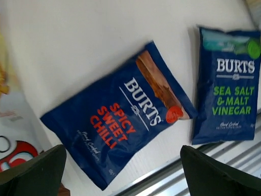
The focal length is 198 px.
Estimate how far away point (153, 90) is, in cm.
28.7
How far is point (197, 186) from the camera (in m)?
0.115
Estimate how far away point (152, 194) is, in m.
0.335
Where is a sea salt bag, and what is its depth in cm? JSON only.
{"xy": [227, 83], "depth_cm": 32.1}
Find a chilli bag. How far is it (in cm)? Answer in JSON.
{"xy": [121, 114], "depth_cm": 27.5}
